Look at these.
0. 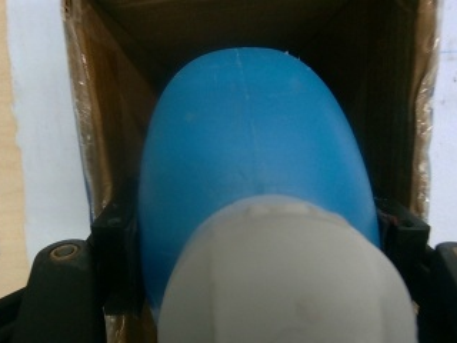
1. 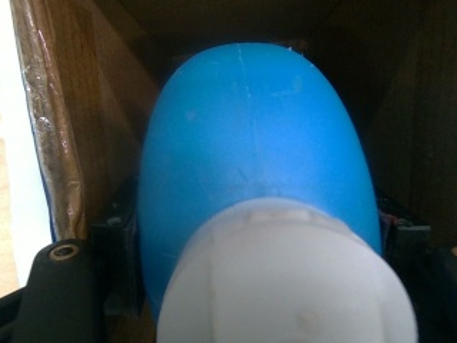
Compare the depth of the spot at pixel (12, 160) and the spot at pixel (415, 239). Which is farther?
The spot at pixel (12, 160)
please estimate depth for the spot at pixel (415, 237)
Approximately 75mm
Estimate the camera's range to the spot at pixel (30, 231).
Approximately 257mm
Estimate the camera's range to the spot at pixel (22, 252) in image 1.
Approximately 264mm
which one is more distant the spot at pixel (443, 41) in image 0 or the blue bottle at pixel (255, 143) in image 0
The spot at pixel (443, 41) in image 0
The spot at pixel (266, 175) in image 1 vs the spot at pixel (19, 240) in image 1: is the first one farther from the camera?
No
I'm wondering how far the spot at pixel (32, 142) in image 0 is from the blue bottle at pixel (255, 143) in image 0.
Approximately 255mm
